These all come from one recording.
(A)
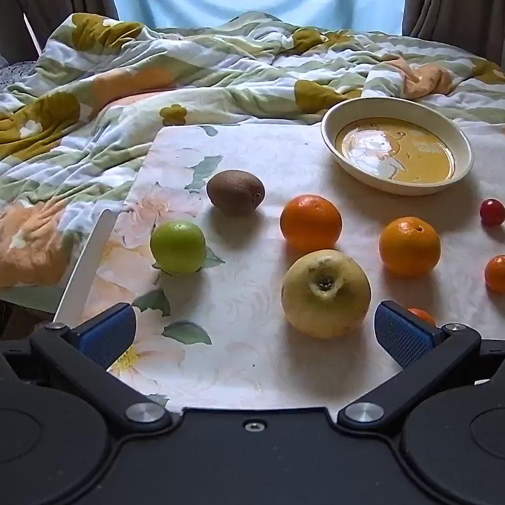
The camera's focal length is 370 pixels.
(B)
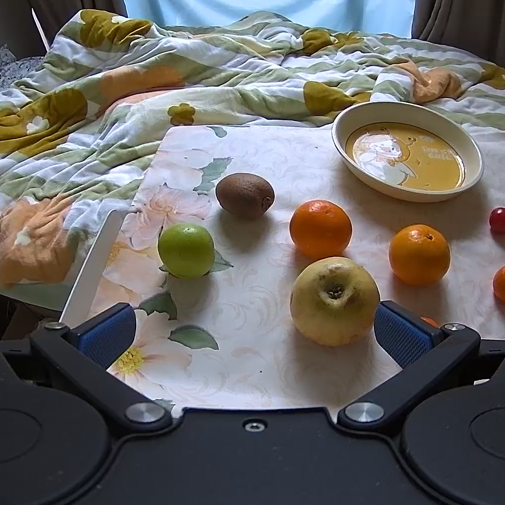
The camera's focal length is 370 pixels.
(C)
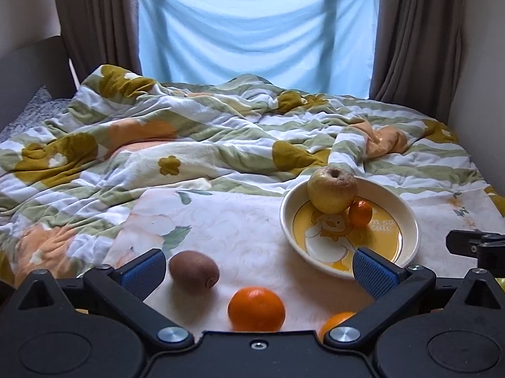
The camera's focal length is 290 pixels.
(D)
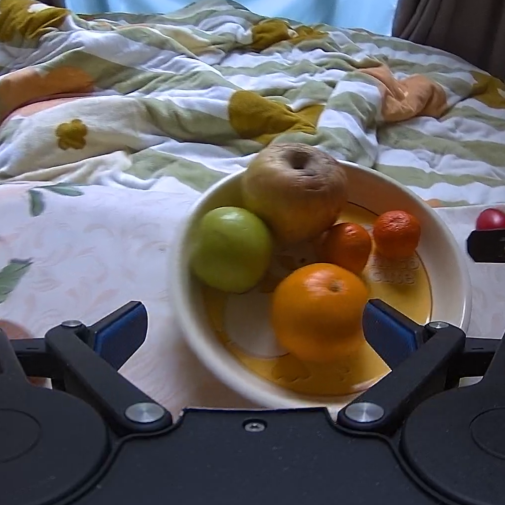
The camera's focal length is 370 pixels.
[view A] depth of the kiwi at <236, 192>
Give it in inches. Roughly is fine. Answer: 15 inches
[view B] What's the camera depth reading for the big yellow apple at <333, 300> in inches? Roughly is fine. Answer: 10 inches
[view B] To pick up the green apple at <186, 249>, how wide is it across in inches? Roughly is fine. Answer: 2 inches
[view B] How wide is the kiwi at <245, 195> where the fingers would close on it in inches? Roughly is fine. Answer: 2 inches
